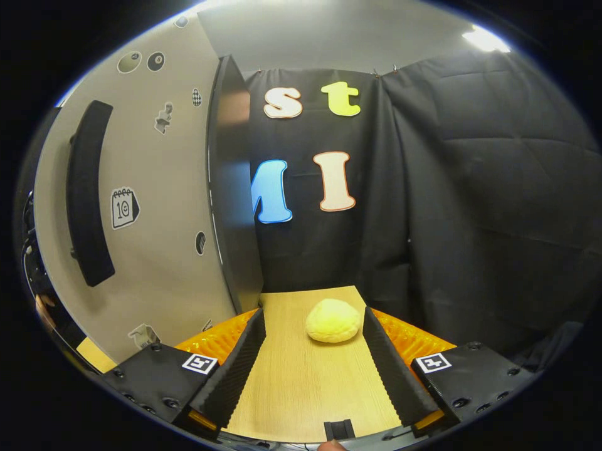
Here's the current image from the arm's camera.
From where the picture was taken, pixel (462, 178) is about 0.618 m away.
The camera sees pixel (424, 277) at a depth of 0.807 m.
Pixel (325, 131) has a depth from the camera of 0.886 m.
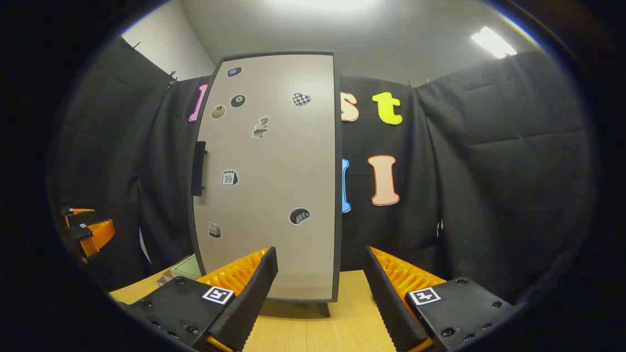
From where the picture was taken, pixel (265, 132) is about 0.397 m away.
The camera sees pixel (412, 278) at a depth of 0.081 m.
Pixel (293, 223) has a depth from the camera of 0.386 m.
